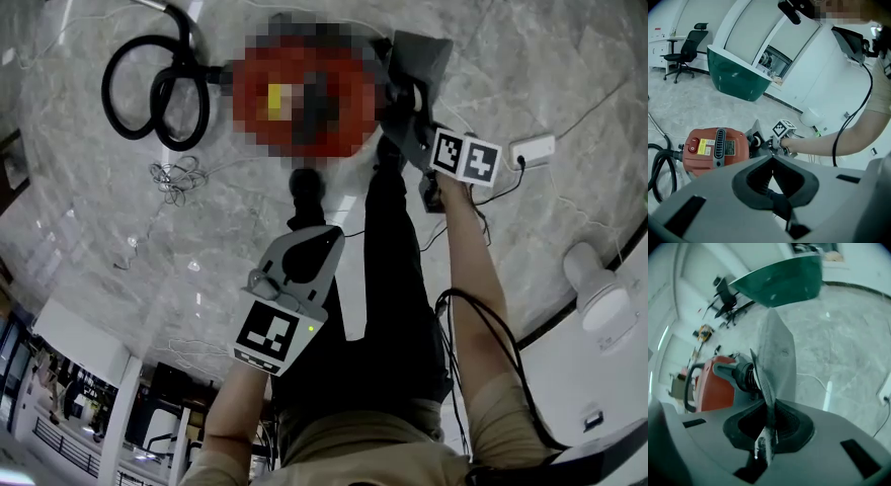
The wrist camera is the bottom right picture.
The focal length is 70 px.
Give me the depth of the red vacuum cleaner at <715, 385>. I need it in cm. Number only.
11.4
What is the distance between the camera and the black ribbed collar at <745, 376>? I need it in cm. Number only.
12.0
Distance, the black ribbed collar at <745, 376> to the red vacuum cleaner at <715, 385>? I need it in cm. Number only.
6.4
How far does the camera sit from the spot at pixel <823, 403>? I need it in cm. Number only.
31.7
Say how far the spot at pixel <760, 309> is from the spot at pixel <793, 332>. I need it in cm. Number only.
94.9
